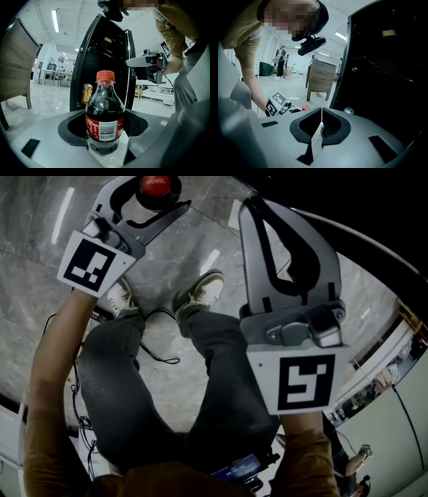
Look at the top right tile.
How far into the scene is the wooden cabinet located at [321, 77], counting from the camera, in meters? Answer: 0.923 meters from the camera.
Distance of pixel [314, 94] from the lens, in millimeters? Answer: Close to 1329 millimeters.
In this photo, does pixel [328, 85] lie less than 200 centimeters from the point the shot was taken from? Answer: Yes
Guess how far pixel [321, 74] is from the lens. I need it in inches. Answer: Estimated at 36.0 inches.
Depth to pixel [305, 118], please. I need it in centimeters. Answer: The depth is 6.4 centimeters.
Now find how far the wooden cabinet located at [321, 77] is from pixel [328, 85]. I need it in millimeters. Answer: Somewhere around 232 millimeters.
